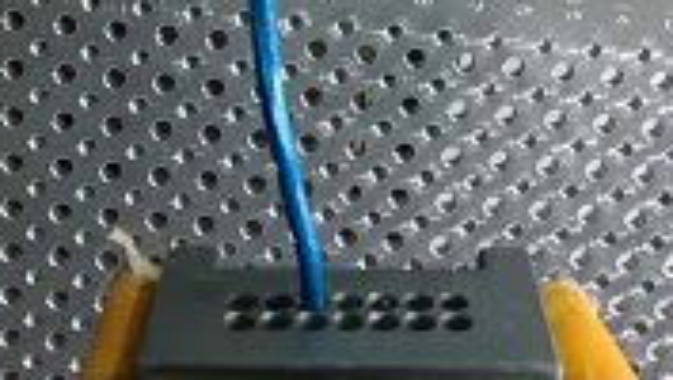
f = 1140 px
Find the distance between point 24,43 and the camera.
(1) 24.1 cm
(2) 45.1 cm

2

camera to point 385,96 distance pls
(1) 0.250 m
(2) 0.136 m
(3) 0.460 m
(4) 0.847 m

3

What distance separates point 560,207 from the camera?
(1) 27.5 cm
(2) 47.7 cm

2

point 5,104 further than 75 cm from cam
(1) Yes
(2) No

2

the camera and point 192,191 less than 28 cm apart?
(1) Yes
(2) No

2

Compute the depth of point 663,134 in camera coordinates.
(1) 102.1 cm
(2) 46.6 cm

2

